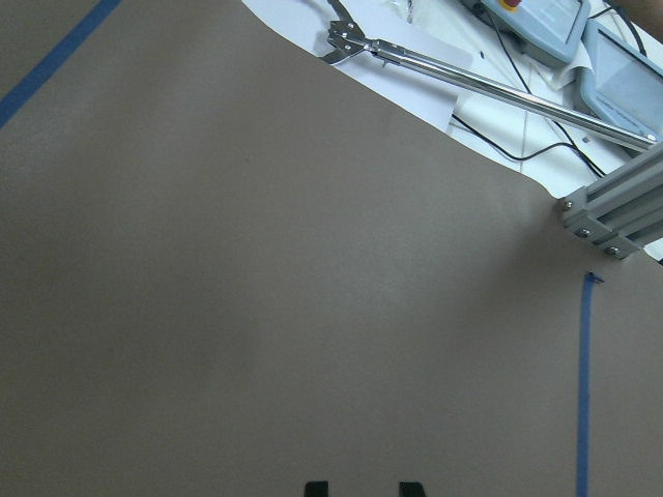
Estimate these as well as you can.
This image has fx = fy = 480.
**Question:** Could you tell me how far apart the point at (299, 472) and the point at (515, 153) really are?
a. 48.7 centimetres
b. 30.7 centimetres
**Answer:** a

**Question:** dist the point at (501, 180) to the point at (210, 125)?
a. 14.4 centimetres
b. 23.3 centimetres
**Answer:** b

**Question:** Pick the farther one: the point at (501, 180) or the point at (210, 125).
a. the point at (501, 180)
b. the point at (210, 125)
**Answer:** a

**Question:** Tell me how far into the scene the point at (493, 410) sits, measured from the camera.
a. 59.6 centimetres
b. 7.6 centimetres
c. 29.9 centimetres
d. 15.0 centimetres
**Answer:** c

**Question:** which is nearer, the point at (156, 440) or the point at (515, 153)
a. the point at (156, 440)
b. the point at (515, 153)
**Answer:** a

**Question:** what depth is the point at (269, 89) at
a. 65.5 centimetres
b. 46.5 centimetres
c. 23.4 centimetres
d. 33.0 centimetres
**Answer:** d

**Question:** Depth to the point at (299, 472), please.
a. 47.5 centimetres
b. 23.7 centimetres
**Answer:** b

